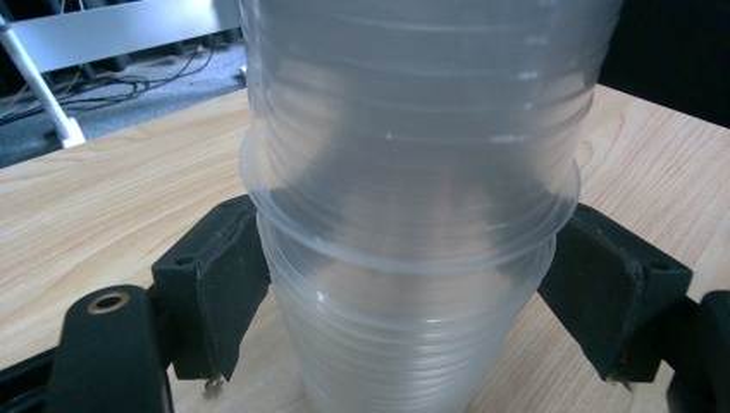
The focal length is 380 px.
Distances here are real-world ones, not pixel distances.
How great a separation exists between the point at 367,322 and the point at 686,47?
3.833 feet

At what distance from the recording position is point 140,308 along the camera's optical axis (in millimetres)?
61

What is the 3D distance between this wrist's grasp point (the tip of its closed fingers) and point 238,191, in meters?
0.159

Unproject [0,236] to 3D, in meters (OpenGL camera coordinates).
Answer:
(-0.209, -0.017, -0.214)

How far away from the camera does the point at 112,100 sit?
156.4 centimetres

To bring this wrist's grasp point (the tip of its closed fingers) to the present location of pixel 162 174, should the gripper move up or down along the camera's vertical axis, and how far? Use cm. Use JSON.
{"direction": "up", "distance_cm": 3.0}

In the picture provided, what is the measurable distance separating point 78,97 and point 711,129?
78.98 inches

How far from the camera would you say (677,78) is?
2.969 ft

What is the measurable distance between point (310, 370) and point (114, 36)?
5.157ft

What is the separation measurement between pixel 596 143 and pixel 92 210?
354 millimetres

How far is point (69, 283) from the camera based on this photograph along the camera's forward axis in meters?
0.191

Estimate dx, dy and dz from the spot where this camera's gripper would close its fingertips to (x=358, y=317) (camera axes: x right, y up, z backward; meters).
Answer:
(-0.011, -0.016, 0.035)

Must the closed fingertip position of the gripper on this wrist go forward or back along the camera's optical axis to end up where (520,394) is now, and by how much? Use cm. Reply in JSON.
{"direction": "forward", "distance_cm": 3.8}

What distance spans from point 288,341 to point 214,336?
0.103 m

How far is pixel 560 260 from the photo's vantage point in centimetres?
9.2

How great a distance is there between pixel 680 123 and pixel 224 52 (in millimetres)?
2031

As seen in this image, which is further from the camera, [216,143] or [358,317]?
[216,143]

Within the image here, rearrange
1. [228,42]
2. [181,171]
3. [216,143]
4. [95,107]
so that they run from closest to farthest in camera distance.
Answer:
[181,171]
[216,143]
[95,107]
[228,42]

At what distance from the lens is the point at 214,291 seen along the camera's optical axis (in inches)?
2.83

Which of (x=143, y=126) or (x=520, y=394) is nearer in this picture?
(x=520, y=394)

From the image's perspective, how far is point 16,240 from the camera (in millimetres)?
212

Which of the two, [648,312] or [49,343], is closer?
[648,312]

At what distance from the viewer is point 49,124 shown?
1.431m

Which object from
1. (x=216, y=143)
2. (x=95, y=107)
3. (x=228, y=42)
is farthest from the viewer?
(x=228, y=42)

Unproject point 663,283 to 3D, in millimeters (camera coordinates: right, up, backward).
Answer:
(55, -14, -68)

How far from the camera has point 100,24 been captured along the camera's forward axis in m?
1.228

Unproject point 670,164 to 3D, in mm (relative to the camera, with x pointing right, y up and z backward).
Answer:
(219, 31, -266)
